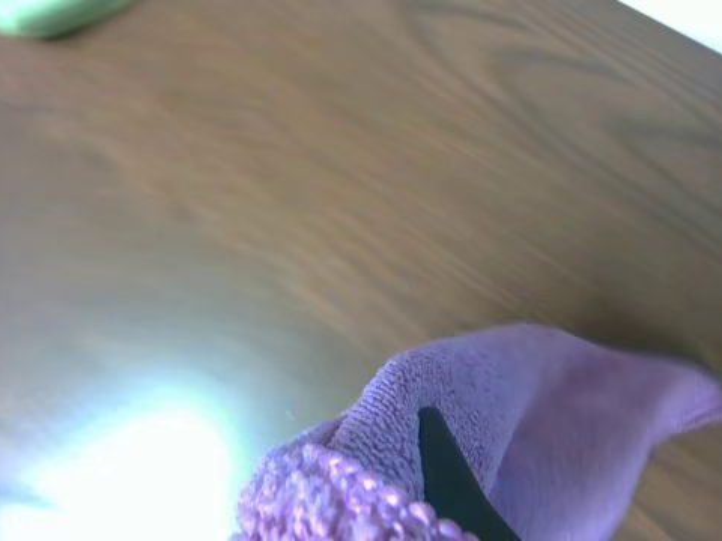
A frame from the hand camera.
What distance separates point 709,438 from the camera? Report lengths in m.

0.298m

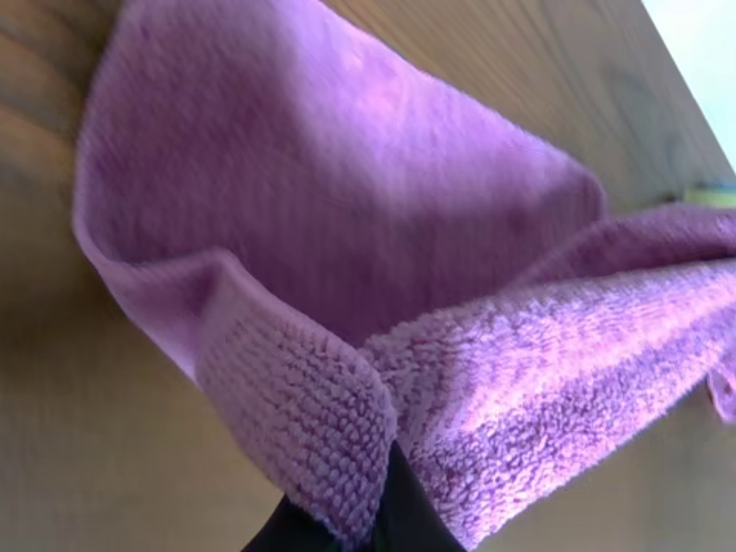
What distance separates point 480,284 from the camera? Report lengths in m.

0.245m

